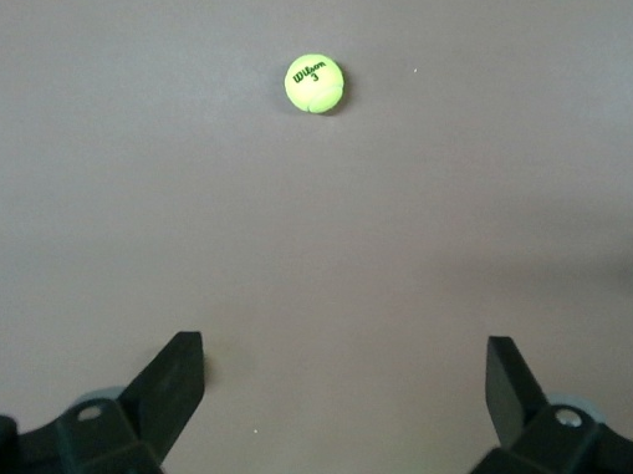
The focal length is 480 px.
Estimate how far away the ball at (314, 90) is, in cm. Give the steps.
Physical size ≈ 6.7 cm
Edge pixels: (314, 54), (314, 112)
Apparent size = 112 - 54 = 58 px
Depth = focal length * physical size / apparent size = 480 * 6.7 / 58 = 55.4 cm
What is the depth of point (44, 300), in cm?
66.4
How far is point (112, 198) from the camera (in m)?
0.642
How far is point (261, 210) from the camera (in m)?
0.632
